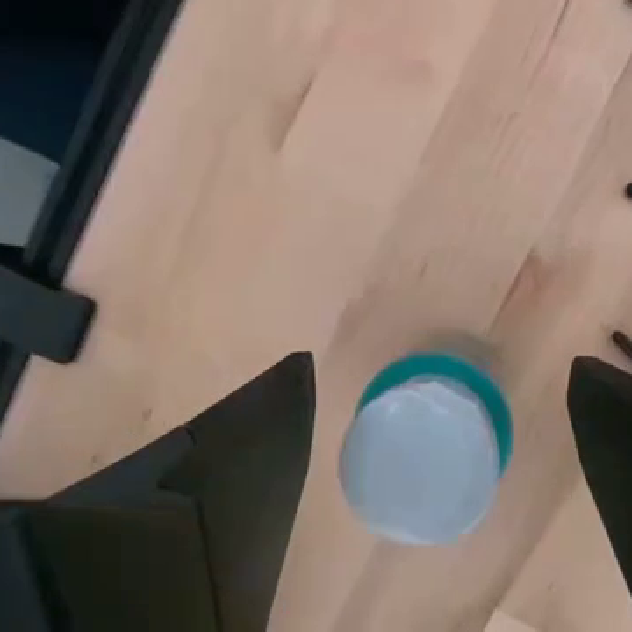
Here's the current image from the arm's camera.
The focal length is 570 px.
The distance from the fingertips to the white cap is 1.6 centimetres.
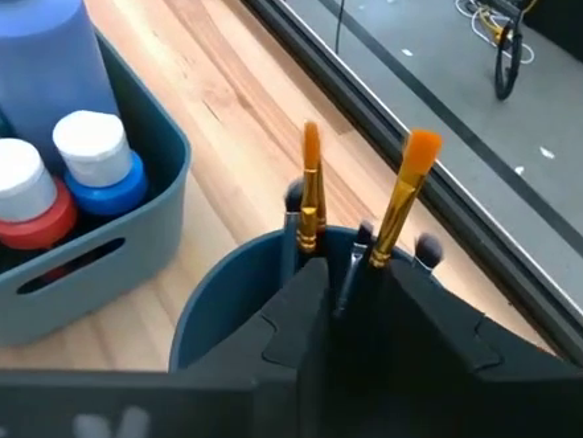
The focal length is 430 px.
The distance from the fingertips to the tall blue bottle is 15.7 centimetres.
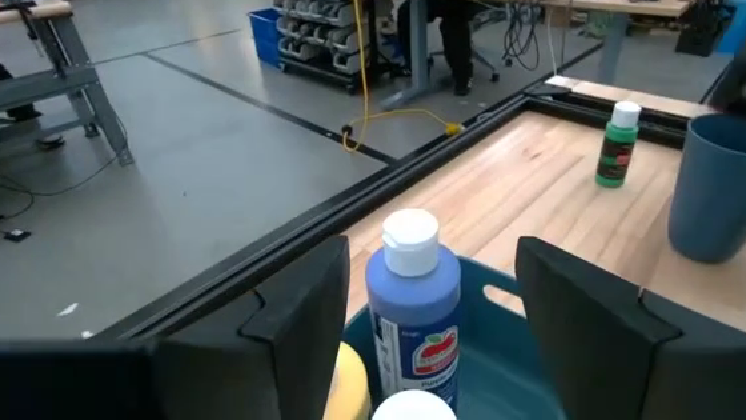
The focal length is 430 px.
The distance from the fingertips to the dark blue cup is 35.7 centimetres.
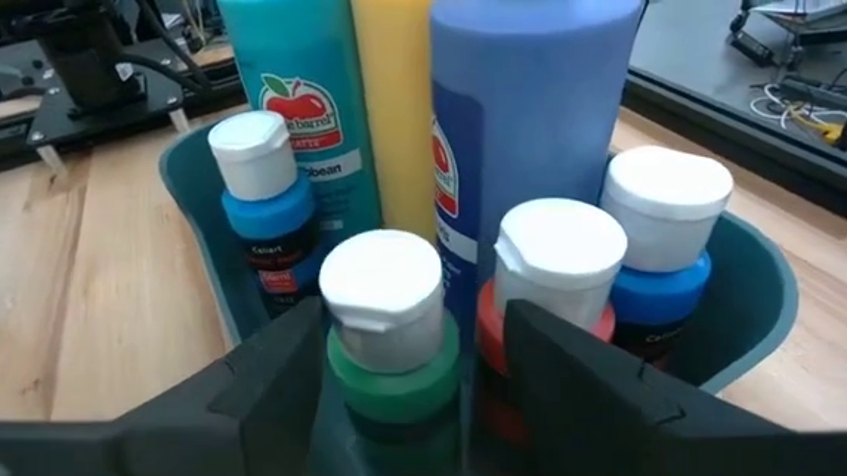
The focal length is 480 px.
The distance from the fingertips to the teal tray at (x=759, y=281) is 8.9 centimetres.
